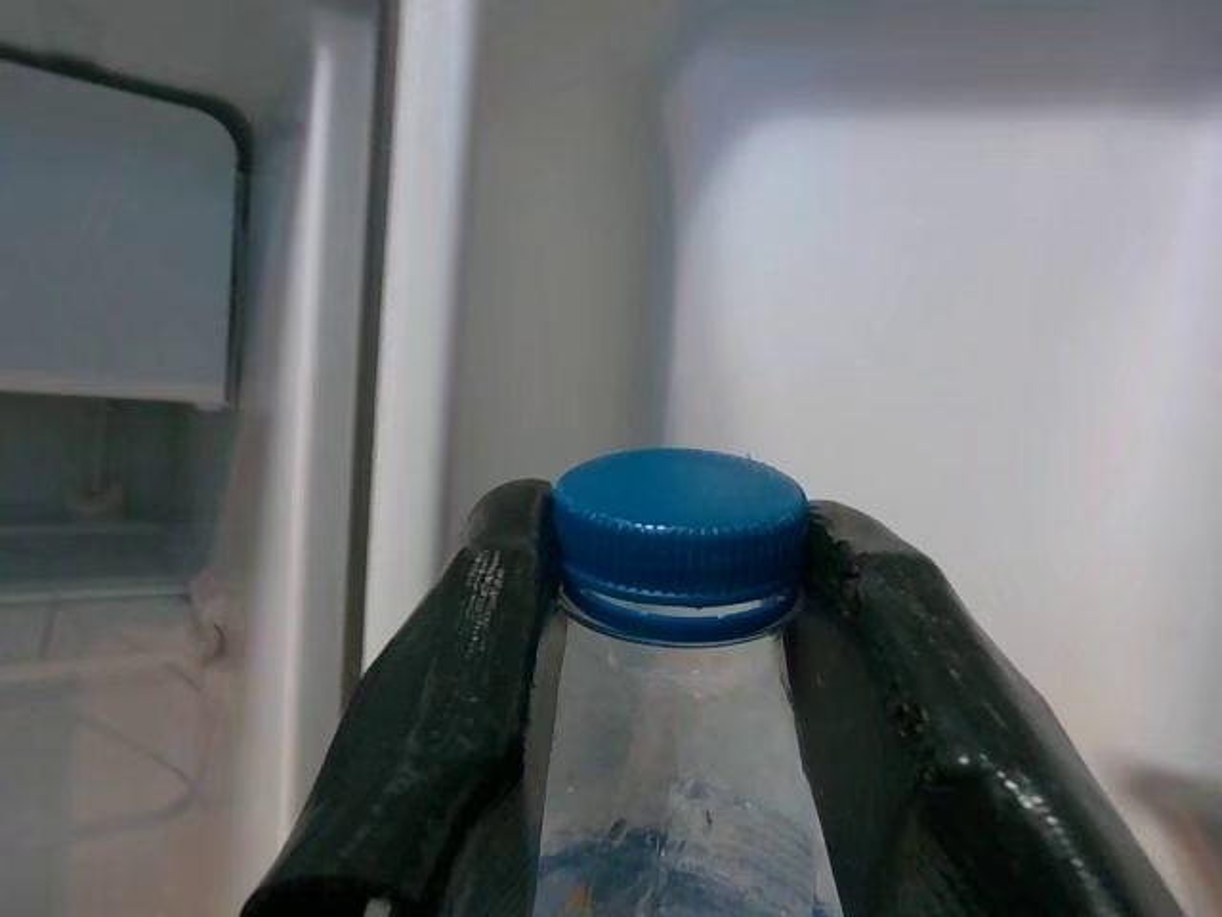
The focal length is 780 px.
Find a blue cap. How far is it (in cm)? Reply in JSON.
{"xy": [663, 530], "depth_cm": 7.8}
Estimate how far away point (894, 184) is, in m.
0.161
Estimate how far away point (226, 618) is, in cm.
33.3
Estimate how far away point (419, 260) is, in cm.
18.5
